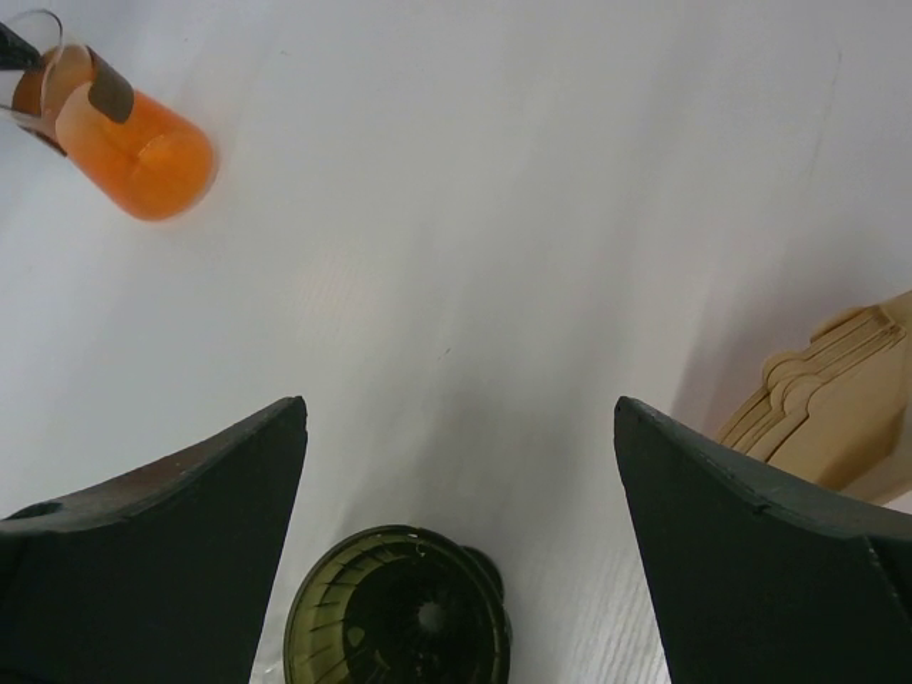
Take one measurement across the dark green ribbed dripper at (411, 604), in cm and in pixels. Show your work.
Actual span ≈ 9.9 cm
Edges: (292, 604), (503, 604)
Span in the image = 503 - 292 = 211 px
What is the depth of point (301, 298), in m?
0.401
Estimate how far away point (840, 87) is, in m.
0.377
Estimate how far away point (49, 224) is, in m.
0.467
